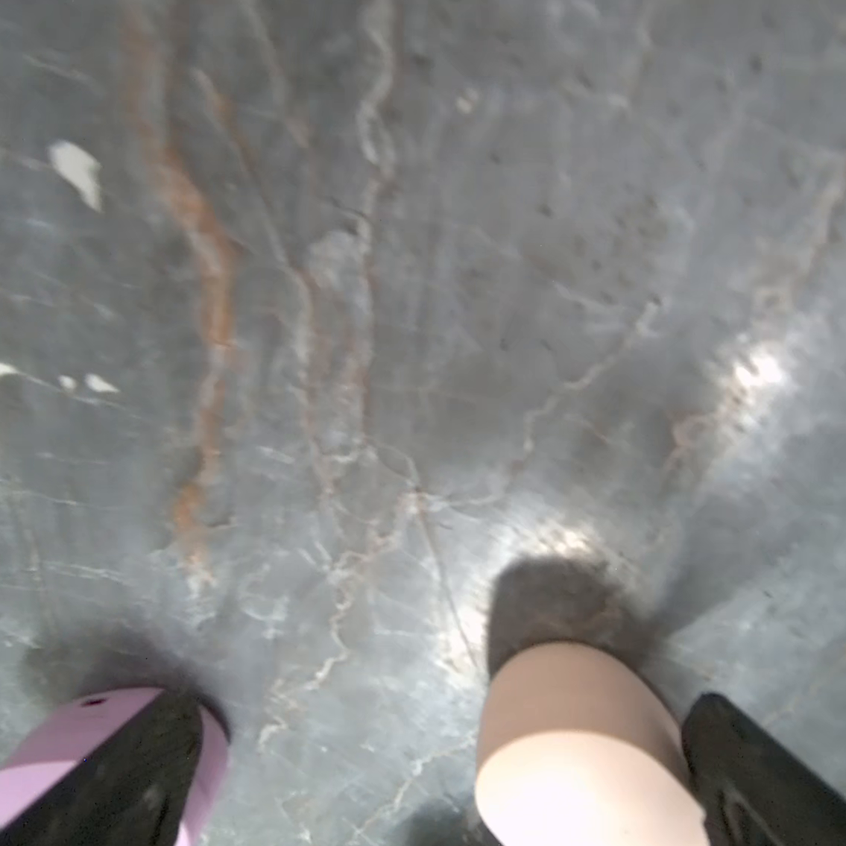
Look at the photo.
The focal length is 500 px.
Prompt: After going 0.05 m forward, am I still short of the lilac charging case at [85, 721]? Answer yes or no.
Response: no

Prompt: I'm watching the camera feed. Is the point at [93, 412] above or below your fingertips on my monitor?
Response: above

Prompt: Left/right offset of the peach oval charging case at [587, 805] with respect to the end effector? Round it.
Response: right 0.03 m

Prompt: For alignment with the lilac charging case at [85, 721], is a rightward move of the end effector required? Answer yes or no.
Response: no

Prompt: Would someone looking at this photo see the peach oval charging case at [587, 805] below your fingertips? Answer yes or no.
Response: yes

